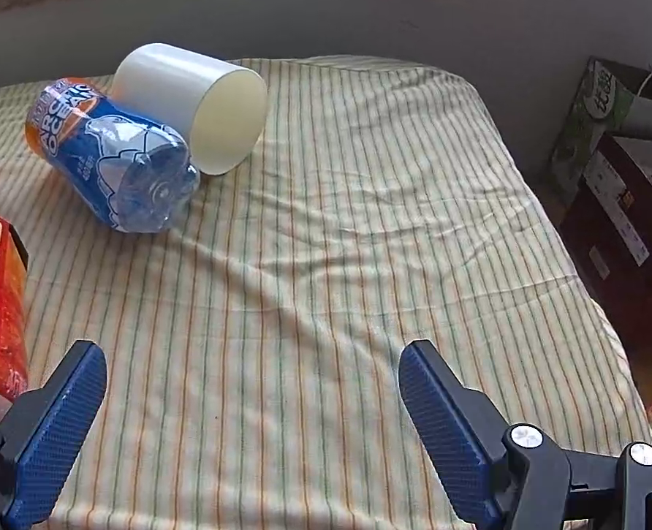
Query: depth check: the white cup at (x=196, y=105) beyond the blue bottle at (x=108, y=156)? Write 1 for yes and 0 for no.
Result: 1
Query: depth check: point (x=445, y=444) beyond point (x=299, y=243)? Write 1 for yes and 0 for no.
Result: 0
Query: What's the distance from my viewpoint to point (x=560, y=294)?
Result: Point (x=560, y=294) sits about 25.3 centimeters away.
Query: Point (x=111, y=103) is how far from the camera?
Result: 23.8 centimeters from the camera.
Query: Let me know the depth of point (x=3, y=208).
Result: Roughly 24.9 centimeters from the viewpoint.
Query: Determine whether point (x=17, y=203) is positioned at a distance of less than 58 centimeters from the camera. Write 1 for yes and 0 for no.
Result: 1
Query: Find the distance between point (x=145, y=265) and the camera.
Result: Close to 23.5 centimeters.
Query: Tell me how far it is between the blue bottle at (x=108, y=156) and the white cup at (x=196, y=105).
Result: roughly 6.1 centimeters
